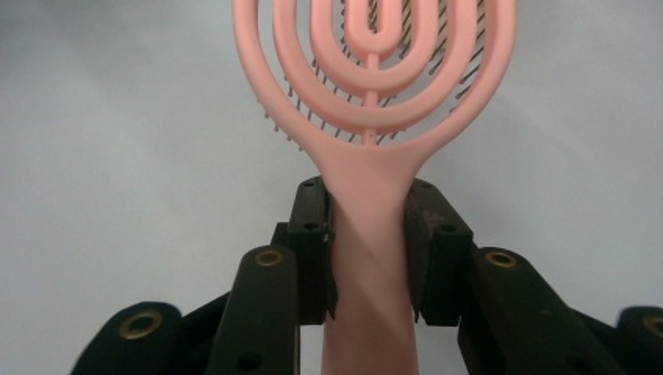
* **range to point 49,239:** 19 centimetres
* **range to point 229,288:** 17 centimetres
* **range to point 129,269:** 18 centimetres
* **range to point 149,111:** 22 centimetres
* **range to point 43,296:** 17 centimetres
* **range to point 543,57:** 23 centimetres
